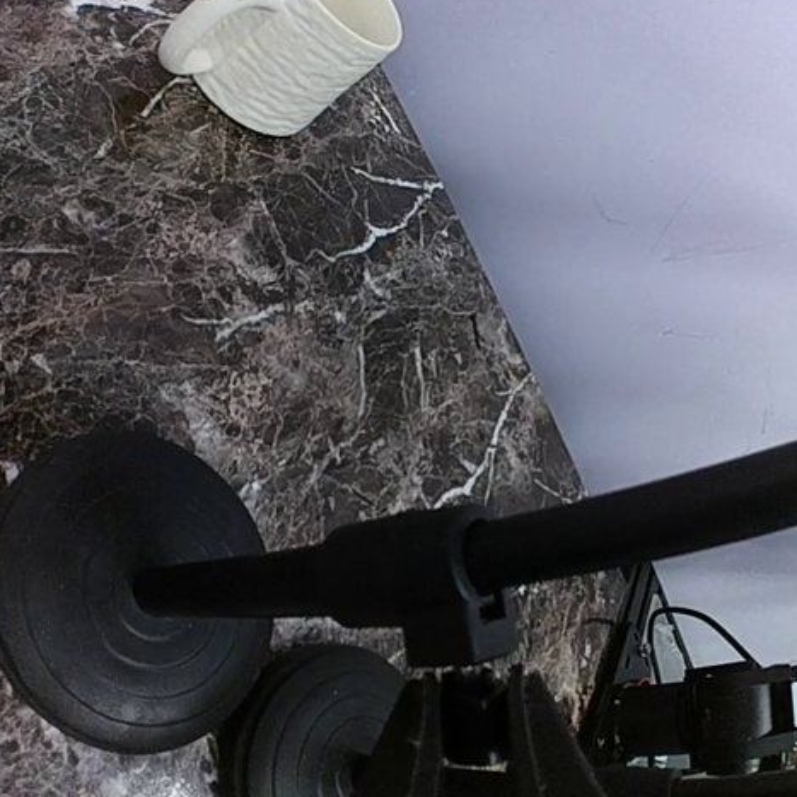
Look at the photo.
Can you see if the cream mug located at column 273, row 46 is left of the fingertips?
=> Yes.
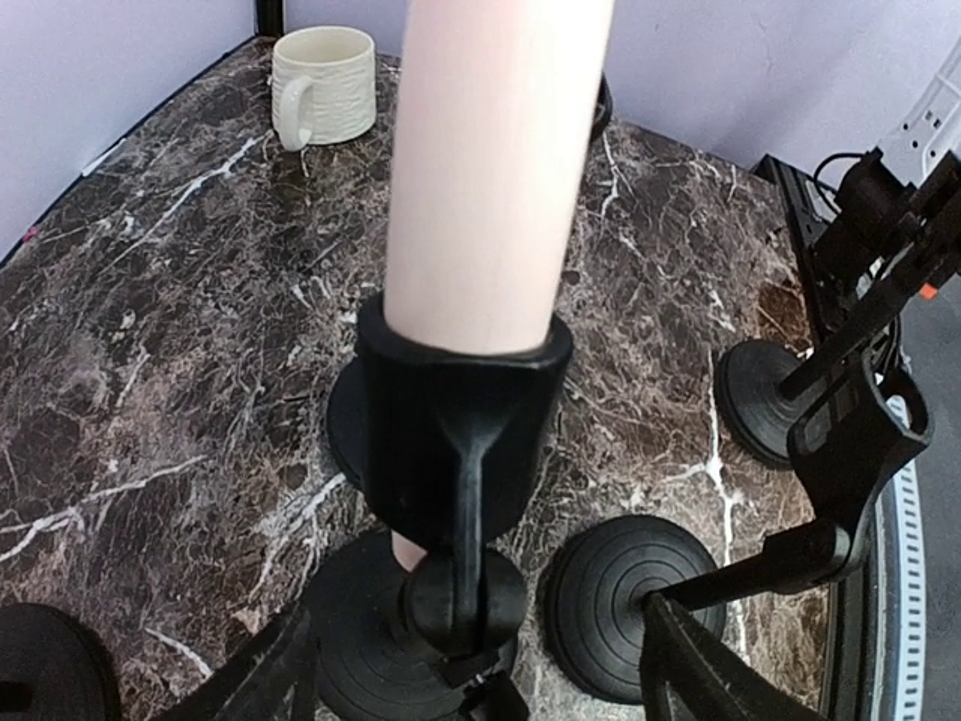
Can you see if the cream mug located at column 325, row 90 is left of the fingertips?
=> Yes.
